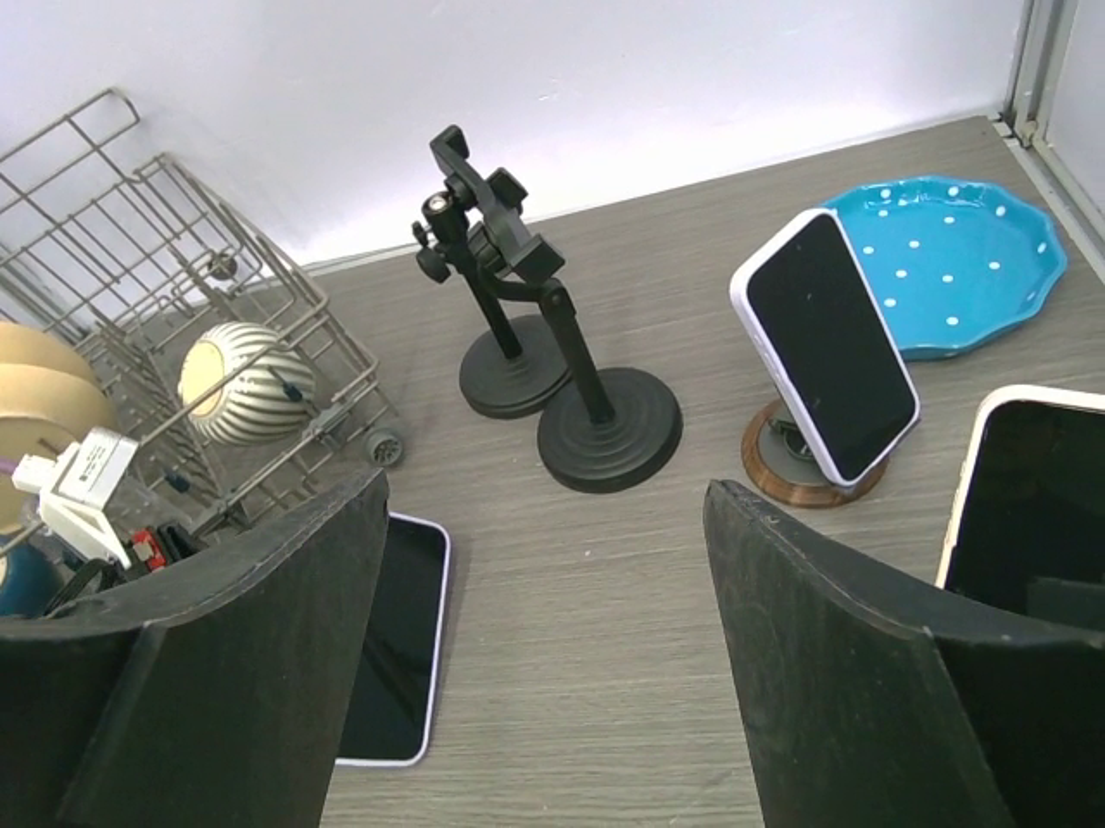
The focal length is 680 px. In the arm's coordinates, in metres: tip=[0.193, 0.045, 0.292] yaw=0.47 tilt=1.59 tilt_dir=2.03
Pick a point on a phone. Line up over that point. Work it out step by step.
Phone: at (803, 301)
Where the gripper would land: (725, 783)
Error right in the image: about 0.091 m
Error up in the image: about 0.189 m
Image right, in the arm's axes = (cos(yaw), sin(yaw)) = (cos(0.47), sin(0.47)) = (0.892, 0.453)
Image up, in the arm's axes = (-sin(yaw), cos(yaw)) = (-0.453, 0.892)
Move = error right * image right + error up * image up = 0.091 * (0.892, 0.453) + 0.189 * (-0.453, 0.892) = (-0.004, 0.210) m
Goal = tip + move = (0.193, 0.045) + (-0.004, 0.210) = (0.189, 0.255) m
Distance to move = sqrt((-0.004)^2 + 0.210^2) = 0.210 m
Lined up already (within 0.02 m)? 0.210 >= 0.02, so no
